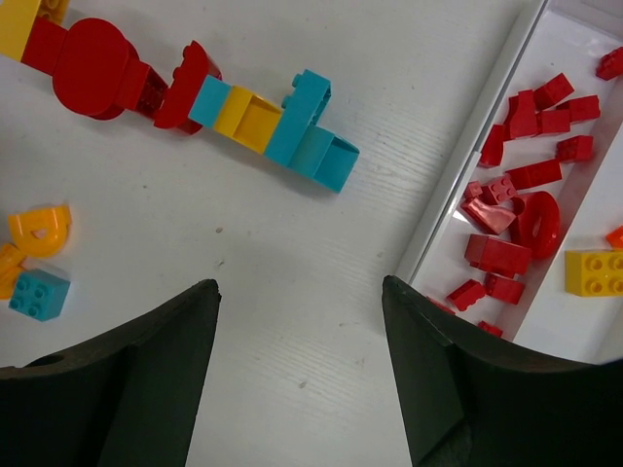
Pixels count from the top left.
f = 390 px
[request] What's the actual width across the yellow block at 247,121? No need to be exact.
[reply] Around 4 cm across.
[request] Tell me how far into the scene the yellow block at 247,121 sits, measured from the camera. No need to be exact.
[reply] Close to 25 cm.
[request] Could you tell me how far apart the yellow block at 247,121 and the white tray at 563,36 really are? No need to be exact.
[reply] Around 24 cm.
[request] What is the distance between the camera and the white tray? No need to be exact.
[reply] About 28 cm.
